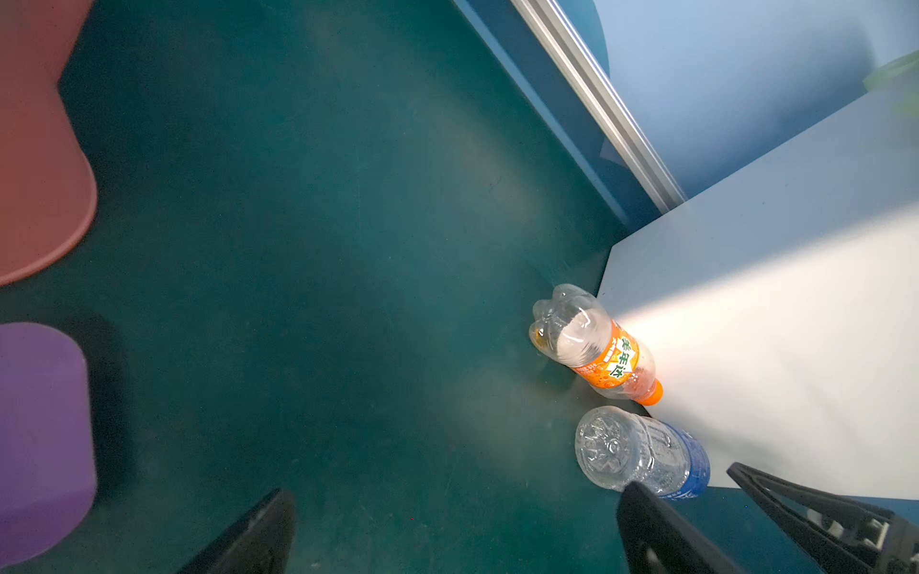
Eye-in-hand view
1. Which way to the blue-capped bottle from the tool tip, left or right?
Right.
2. How far must I push the gripper forward so the fingertips line up with the blue-capped bottle? Use millimeters.
108 millimeters.
